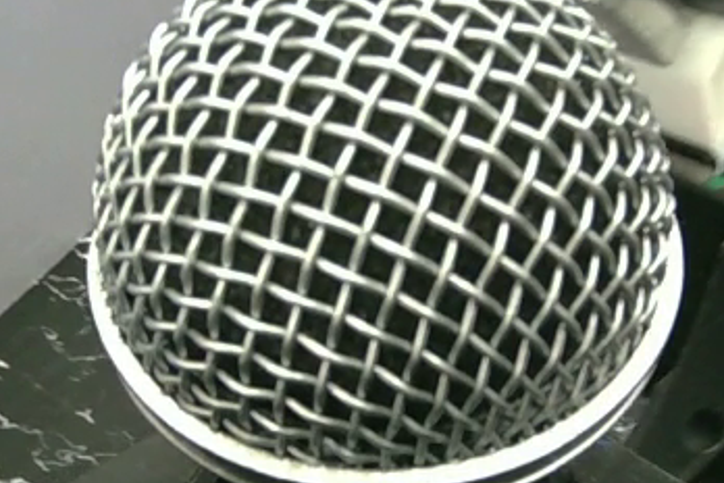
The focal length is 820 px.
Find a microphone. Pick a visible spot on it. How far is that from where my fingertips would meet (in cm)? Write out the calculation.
Where the fingertips would meet: at (390, 370), depth ≈ 14.9 cm
Microphone: at (385, 259), depth ≈ 6.7 cm
Forward = object depth - fingertip depth = 6.7 - 14.9 = -8.2 cm
Right of the fingertips ≈ 0.1 cm
Down from the fingertips ≈ -1.9 cm
Distance = √(forward² + right² + down²) = √((-8.2)² + 0.1² + (-1.9)²) = 8.4 cm
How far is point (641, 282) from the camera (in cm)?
7.8
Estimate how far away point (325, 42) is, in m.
0.069
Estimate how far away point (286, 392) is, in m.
0.071
